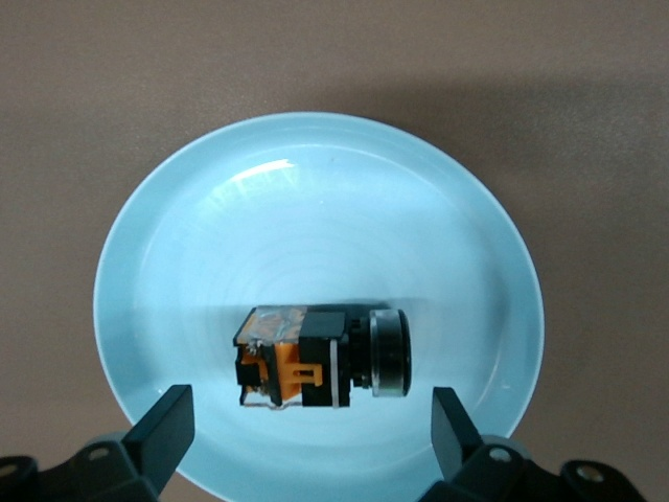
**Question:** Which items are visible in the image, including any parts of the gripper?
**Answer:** A plate, an electrical switch-like component, and two gripper fingers.

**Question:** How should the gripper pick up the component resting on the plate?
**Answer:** Grasp its body gently from both sides.

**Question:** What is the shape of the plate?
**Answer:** Round.

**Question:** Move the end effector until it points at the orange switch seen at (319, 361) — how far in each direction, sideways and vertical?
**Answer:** Right 0.1 in; up 1.0 in.

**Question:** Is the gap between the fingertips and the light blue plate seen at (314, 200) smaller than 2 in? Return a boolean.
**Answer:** False

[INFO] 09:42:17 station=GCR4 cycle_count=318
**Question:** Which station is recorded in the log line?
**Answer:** The station recorded in the log line is GCR4.

